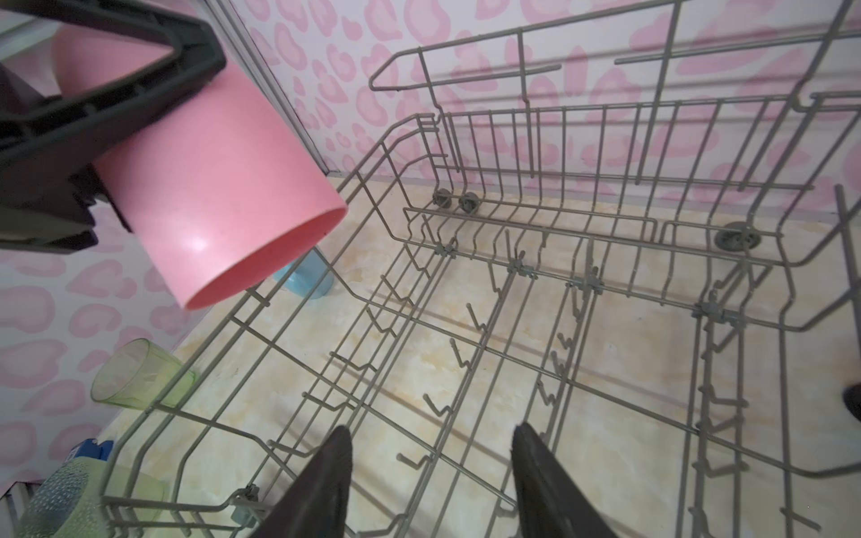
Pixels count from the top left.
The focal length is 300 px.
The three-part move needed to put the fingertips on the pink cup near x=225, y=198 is 7.3 cm left, 6.0 cm up and 5.0 cm forward.
